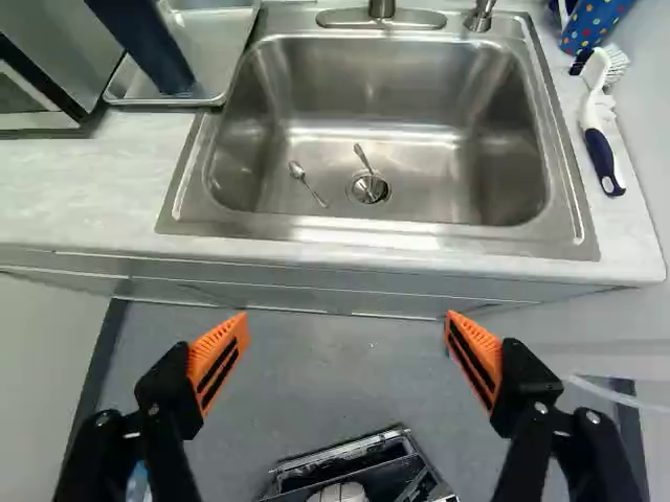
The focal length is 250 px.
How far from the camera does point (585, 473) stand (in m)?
0.09

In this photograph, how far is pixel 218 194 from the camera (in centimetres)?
39.7

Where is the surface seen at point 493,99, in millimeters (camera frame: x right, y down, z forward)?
(290, -313, 482)

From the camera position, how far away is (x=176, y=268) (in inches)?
14.11

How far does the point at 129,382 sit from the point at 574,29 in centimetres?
148.2

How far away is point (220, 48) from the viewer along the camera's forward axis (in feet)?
1.39

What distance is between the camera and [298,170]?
23.55 inches

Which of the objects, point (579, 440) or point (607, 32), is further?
point (607, 32)

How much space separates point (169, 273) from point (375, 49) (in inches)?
21.44

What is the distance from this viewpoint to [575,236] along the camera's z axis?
32.5 centimetres

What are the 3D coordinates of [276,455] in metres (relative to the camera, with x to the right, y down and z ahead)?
(-0.252, 0.727, 0.928)

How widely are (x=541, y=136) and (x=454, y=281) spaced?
0.26m

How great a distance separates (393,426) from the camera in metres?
1.03

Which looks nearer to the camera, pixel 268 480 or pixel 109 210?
pixel 109 210

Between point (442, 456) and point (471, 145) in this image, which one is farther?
point (442, 456)

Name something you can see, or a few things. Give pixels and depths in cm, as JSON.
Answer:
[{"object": "round drain", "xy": [369, 188], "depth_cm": 59.6}, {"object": "shallow metallic tray", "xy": [226, 51], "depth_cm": 42.3}, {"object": "pale tabletop", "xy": [84, 199], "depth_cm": 36.0}]

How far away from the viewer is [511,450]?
0.09 meters

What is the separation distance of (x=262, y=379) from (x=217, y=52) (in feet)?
3.44
